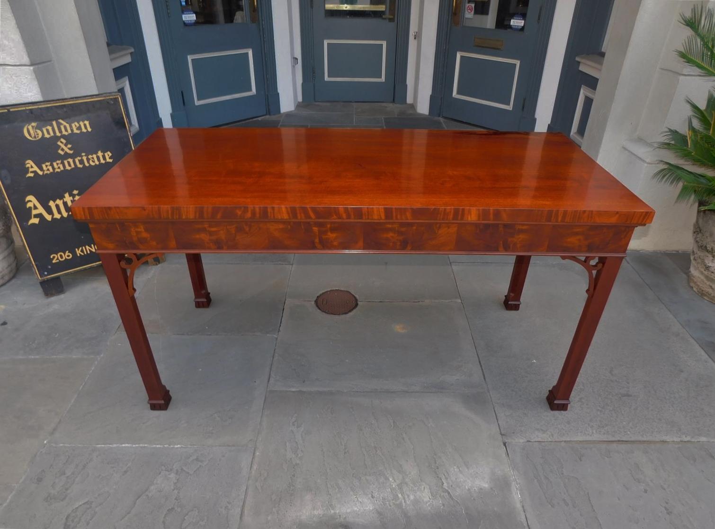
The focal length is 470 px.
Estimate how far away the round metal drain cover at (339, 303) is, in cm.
264.6
